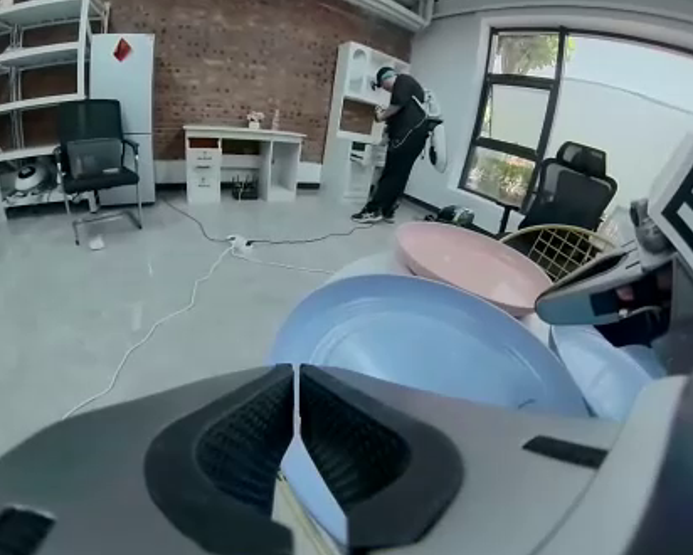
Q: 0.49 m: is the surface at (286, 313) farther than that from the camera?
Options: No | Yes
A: Yes
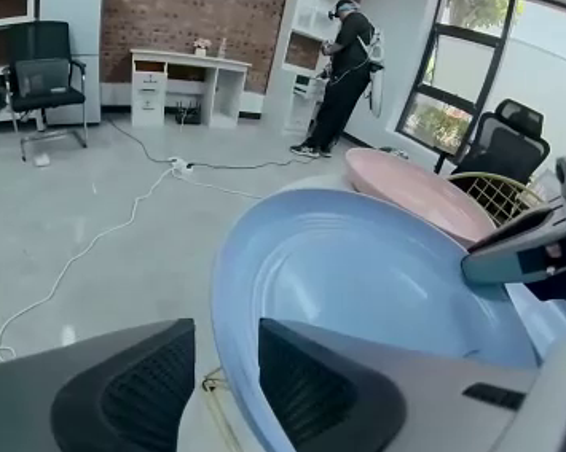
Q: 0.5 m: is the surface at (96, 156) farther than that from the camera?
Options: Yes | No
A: Yes
